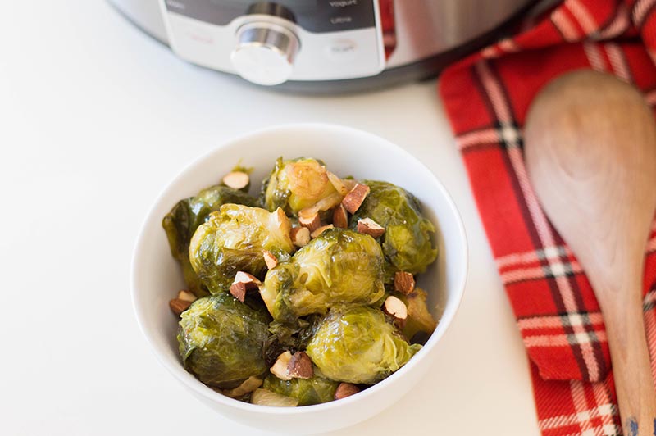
does the bowl rim sit further than 20 centimeters away from the lens
(yes/no) Answer: yes
Which is closest to the camera between the brussels sprout @ (326, 276) and the spot at pixel (484, 94)? Answer: brussels sprout @ (326, 276)
Tell me the distance between the camera and the spot at pixel (586, 277). Report lengths in centimetres. Round it. Answer: 49
How far from the camera would you say the spot at pixel (252, 158) is, in centimetres? Round it. Answer: 47
Estimate the distance between the camera and the spot at pixel (300, 196). Report lengths in centimetres. Round it. Answer: 44
